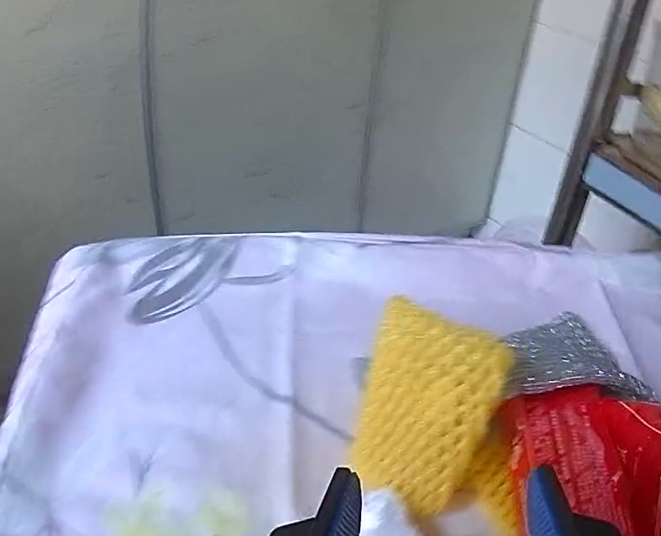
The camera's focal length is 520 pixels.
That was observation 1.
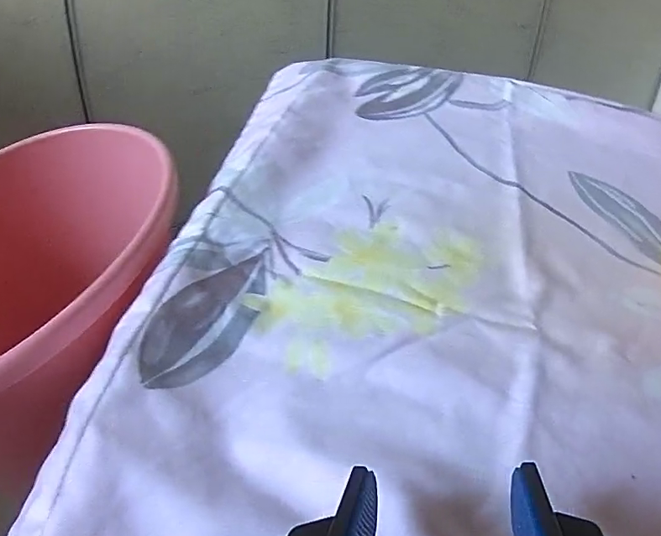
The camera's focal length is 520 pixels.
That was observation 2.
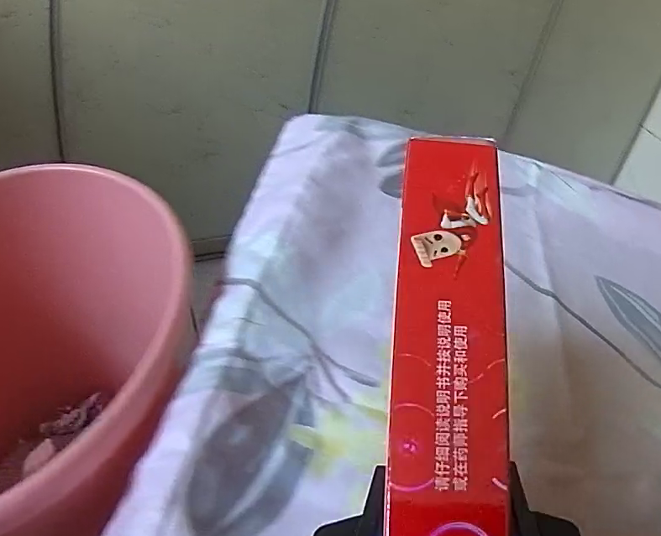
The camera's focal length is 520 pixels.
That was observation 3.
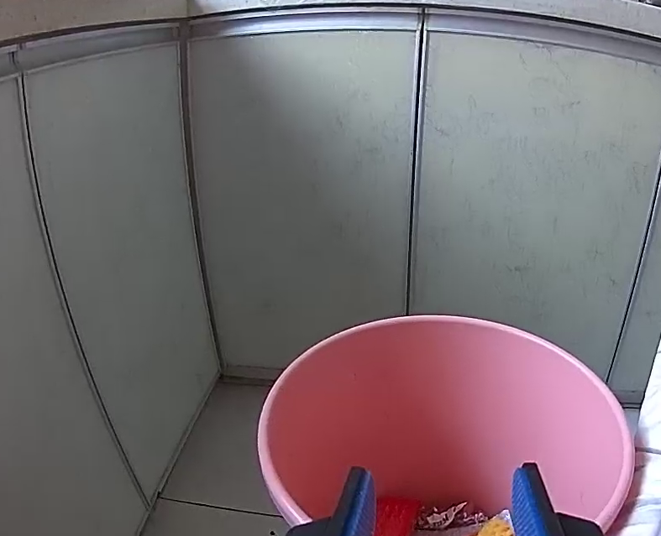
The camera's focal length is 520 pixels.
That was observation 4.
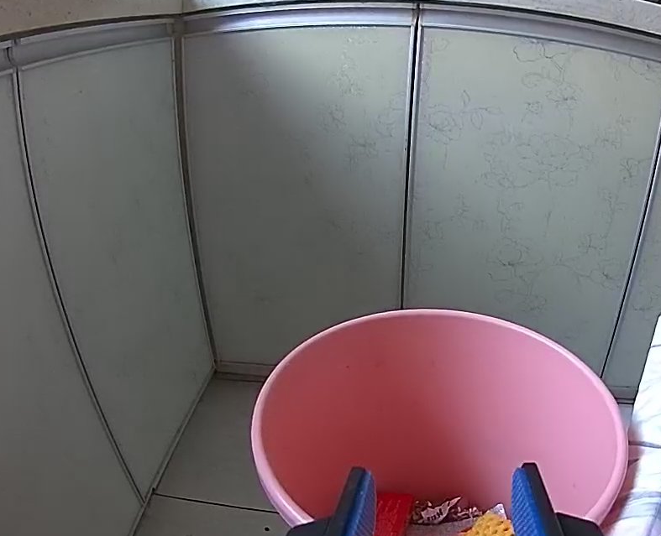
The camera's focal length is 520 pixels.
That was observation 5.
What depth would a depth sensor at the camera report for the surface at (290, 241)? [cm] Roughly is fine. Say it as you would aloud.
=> Eighty-nine centimetres
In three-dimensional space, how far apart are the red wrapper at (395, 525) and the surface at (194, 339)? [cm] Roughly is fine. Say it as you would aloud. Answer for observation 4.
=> Sixty-two centimetres
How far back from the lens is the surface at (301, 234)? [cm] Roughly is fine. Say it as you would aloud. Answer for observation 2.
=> Twenty-three centimetres
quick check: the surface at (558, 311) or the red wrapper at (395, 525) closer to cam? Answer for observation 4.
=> The red wrapper at (395, 525)
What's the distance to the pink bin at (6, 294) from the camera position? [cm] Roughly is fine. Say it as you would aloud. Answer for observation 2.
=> Thirty-five centimetres
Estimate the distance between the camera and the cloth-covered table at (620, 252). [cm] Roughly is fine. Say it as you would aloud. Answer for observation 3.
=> Thirty centimetres
